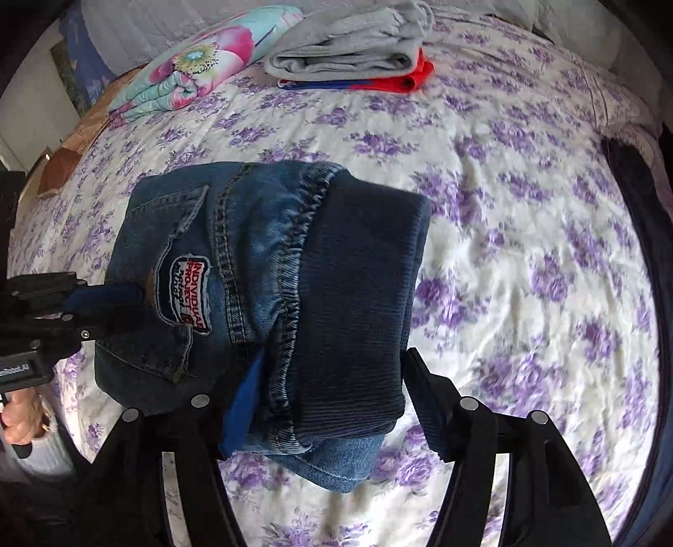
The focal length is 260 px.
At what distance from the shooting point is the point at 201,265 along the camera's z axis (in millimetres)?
114

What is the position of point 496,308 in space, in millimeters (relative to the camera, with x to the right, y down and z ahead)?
(110, 15, 155)

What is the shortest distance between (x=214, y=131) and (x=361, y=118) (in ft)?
0.665

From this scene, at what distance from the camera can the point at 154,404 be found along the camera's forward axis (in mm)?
103

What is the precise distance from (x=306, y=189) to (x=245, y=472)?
0.537 feet

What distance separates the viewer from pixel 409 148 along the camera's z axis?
219 millimetres

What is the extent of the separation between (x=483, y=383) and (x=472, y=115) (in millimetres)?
307

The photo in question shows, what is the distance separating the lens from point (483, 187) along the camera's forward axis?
0.647 ft

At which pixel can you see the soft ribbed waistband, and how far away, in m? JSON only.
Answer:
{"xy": [362, 295], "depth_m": 0.098}

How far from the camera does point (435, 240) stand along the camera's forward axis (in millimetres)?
179

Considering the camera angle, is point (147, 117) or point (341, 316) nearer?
point (341, 316)

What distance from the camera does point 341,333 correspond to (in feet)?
0.319

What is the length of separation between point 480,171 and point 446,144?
46 millimetres

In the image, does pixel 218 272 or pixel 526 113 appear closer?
pixel 218 272

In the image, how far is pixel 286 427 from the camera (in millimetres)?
88

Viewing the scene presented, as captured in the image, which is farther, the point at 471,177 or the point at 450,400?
the point at 471,177

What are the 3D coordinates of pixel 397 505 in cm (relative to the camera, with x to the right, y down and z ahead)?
(3.5, 13.0, 10.9)

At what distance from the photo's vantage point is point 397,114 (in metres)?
0.247
